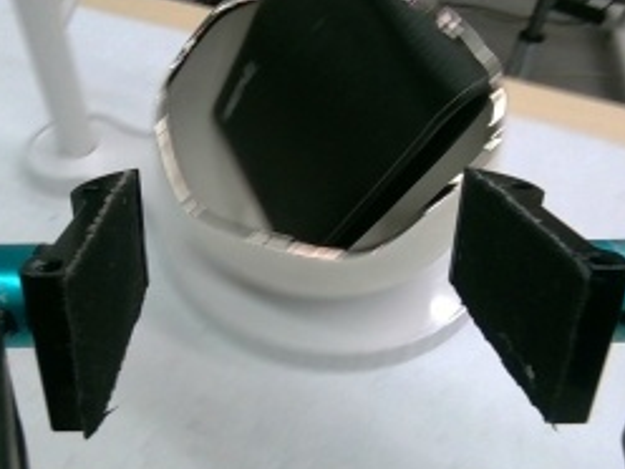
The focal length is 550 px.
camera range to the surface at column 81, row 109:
27.5 centimetres
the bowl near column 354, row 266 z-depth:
18.8 centimetres
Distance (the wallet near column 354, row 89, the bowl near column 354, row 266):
6.0 centimetres
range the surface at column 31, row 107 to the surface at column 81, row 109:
8.8 centimetres
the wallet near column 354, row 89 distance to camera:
18.8 centimetres
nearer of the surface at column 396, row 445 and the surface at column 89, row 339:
the surface at column 89, row 339
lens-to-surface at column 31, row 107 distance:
33.6 centimetres
